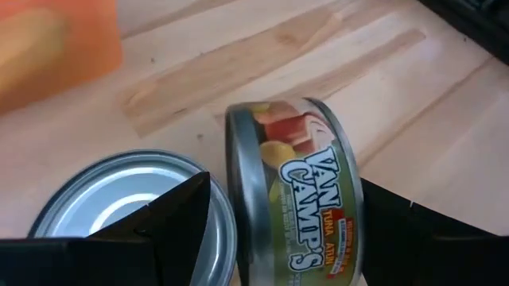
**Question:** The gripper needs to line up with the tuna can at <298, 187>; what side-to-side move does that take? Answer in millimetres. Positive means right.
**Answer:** 3

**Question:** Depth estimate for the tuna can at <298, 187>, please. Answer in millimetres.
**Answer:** 76

